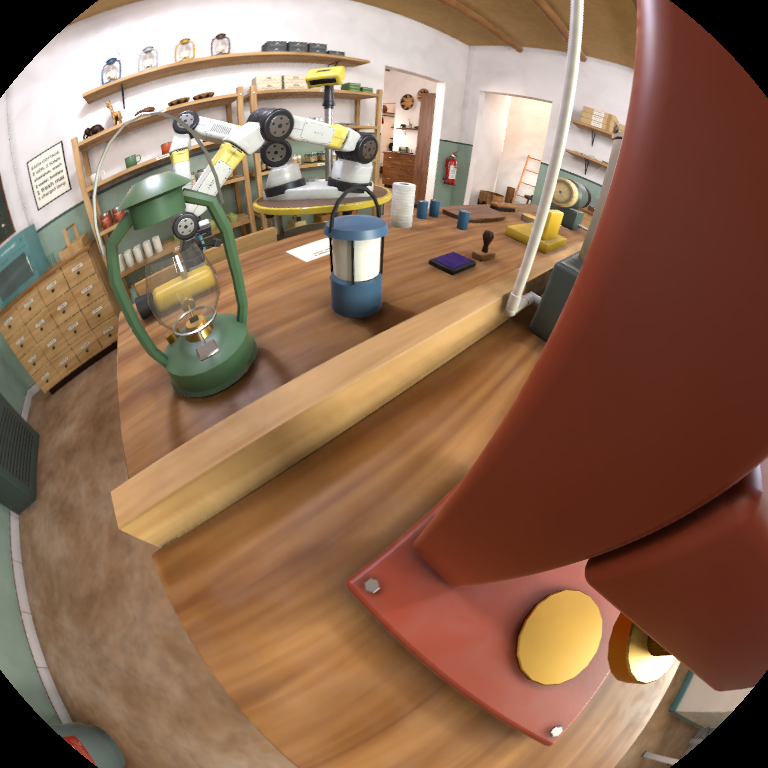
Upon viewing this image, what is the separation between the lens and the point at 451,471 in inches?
10.39

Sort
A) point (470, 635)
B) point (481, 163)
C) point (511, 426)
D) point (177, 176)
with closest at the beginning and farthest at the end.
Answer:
point (511, 426) → point (470, 635) → point (177, 176) → point (481, 163)

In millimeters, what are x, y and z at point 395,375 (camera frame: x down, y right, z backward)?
(-9, 12, -297)

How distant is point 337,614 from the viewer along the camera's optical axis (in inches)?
6.81

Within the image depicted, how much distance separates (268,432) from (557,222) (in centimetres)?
94.6

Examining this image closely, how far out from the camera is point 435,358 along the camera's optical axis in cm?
34.0

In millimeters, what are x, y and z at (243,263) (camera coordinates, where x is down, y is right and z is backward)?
(-267, -311, -549)

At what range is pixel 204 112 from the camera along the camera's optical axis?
3.844 feet

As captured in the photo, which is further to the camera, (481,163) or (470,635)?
(481,163)

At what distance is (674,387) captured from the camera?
1.08 inches

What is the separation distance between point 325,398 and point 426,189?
4.209 meters

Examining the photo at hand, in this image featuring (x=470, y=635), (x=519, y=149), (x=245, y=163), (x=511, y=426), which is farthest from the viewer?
(x=519, y=149)

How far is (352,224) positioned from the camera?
0.319 m

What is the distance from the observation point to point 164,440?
0.260 meters

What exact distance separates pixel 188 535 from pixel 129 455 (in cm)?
13.8

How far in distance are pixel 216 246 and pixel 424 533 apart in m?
0.837

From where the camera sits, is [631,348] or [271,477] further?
[271,477]

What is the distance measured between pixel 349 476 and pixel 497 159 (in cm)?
551.7

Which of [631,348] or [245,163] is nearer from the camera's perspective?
[631,348]

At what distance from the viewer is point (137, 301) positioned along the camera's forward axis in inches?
14.90

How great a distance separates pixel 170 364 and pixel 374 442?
265mm

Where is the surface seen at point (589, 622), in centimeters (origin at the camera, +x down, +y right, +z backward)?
(18.9, 16.3, -13.0)

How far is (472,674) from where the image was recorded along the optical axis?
120 millimetres
